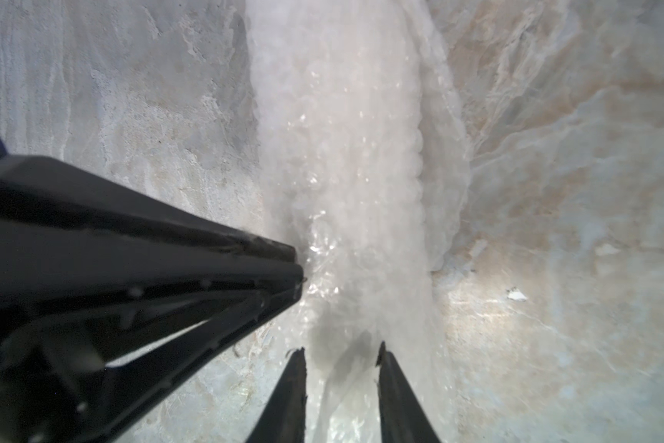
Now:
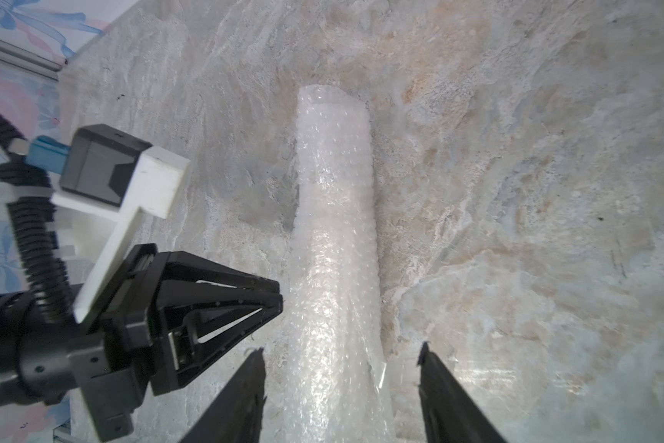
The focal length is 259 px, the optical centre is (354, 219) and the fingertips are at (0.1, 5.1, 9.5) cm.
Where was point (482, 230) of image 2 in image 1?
[602, 47]
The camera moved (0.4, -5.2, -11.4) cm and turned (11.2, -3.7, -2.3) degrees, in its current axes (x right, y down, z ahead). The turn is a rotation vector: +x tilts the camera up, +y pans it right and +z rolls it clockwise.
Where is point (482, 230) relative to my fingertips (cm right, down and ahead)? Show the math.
In image 1: (602, 47)
Lens distortion: small
Corrected for the turn = (602, 47) rotated by (-11.2, 3.7, 2.3) degrees = (614, 114)
Shift in x = 614 - 482 = 132 px
Pixels from centre = 614 - 354 = 260 px
Depth = (focal length * move right - pixels from centre * move ahead) / shift = (259 * 0.4 - 260 * (-11.4)) / 132 = (103.6 - (-2964)) / 132 = 3067.6 / 132 = 23.2 cm
Right of the camera = (x - centre x) * depth / focal length = (482 - 354) * 23.2 / 259 = 11.5 cm
Down from the camera = (y - centre y) * depth / focal length = (230 - 219) * 23.2 / 259 = 1.0 cm
Offset = (right, down, depth) - fingertips = (11.5, 1.0, 23.2) - (0.1, 5.1, 9.5) = (11.4, -4.1, 13.7) cm
Is that point where the fingertips would close? no
